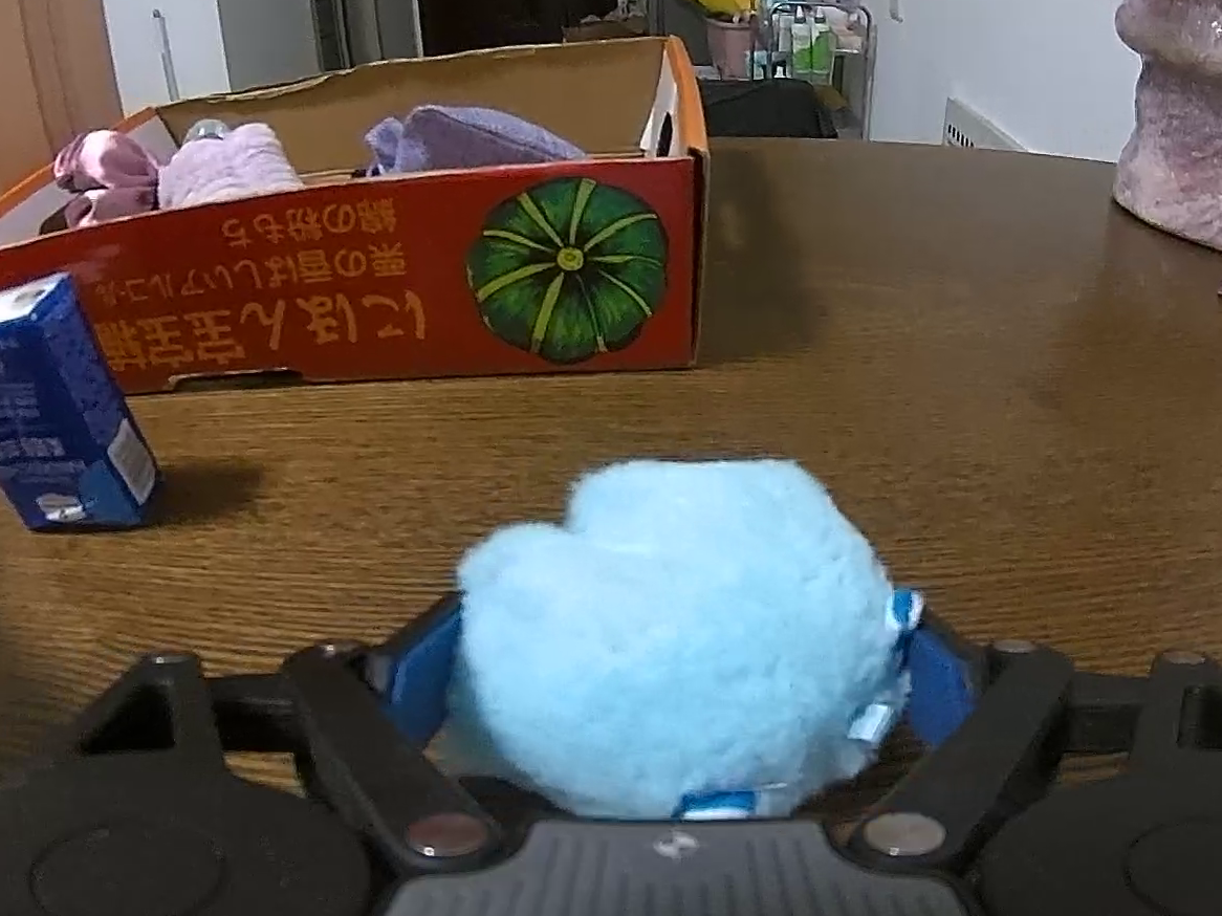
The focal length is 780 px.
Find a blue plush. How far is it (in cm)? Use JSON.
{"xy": [668, 652], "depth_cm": 10.7}
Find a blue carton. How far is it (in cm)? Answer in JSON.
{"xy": [16, 358], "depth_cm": 14.9}
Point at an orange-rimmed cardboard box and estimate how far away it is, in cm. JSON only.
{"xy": [558, 264], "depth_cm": 22.2}
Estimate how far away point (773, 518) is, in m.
0.132
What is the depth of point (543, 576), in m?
0.122
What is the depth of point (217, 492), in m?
0.202
